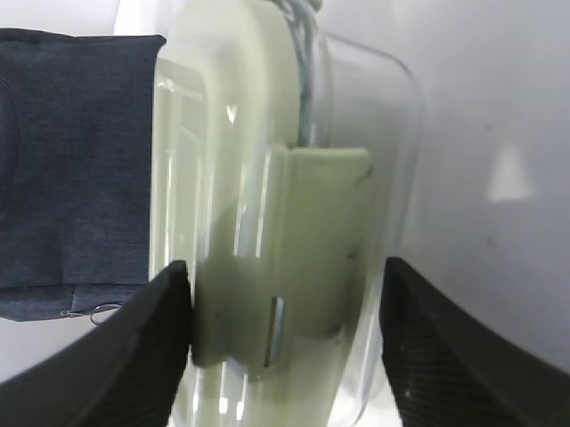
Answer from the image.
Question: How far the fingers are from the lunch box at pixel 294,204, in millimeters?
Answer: 45mm.

